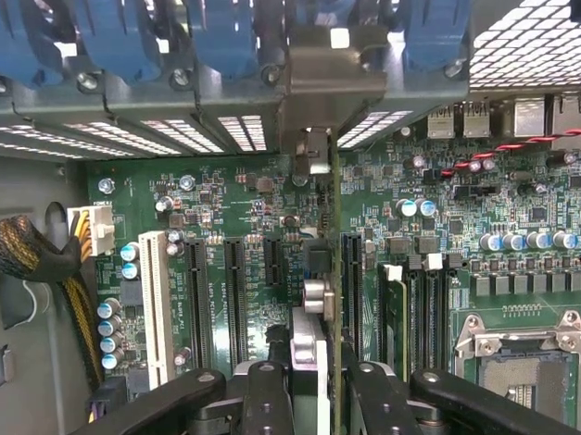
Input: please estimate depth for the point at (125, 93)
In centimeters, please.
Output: 8.0 centimeters, roughly.
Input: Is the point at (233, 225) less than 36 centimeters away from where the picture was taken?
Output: yes
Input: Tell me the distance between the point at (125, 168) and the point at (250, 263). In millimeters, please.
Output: Straight line: 81 millimeters.
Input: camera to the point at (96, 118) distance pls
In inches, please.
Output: It's about 3.5 inches away.
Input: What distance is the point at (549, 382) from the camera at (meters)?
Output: The point at (549, 382) sits about 0.202 meters away.
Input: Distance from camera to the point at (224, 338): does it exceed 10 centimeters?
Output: yes
